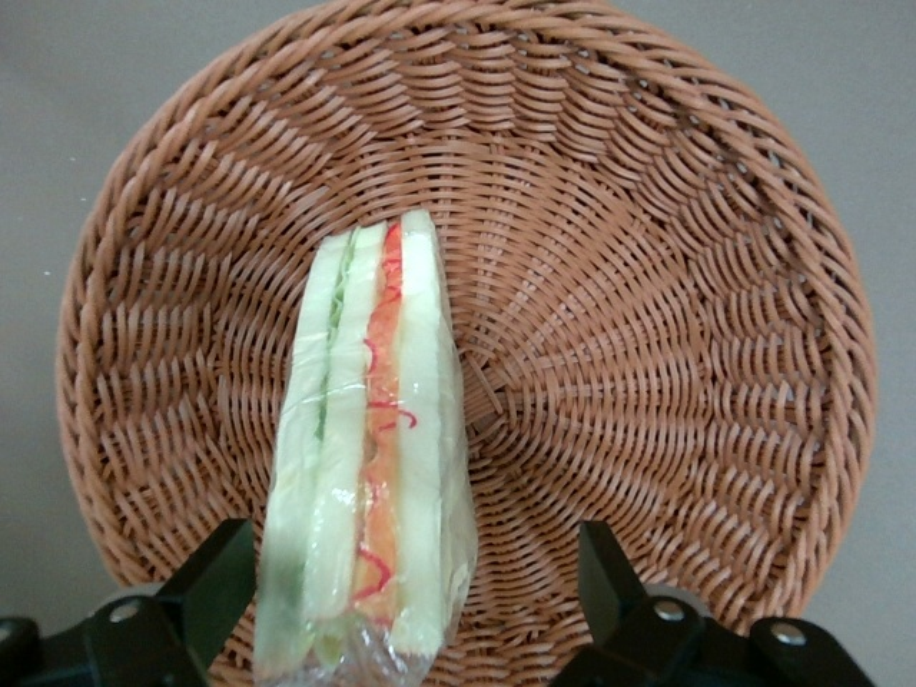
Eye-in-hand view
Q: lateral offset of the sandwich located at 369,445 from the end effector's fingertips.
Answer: left 1.3 cm
